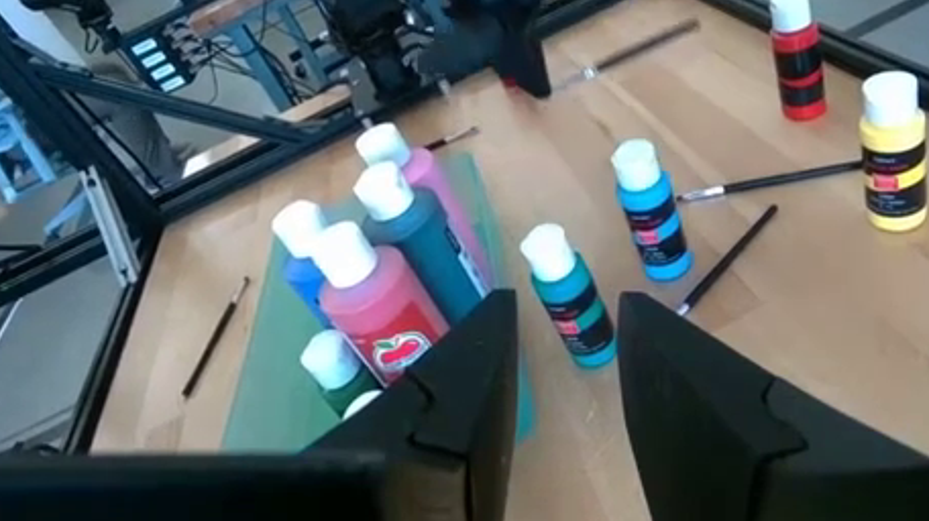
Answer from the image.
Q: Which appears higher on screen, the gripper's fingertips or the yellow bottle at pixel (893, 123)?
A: The yellow bottle at pixel (893, 123).
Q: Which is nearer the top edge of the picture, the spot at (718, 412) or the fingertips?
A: The fingertips.
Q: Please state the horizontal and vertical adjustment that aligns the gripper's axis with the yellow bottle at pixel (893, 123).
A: Right by 202 millimetres, down by 30 millimetres.
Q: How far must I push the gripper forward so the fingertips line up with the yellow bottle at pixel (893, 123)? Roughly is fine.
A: 265 millimetres.
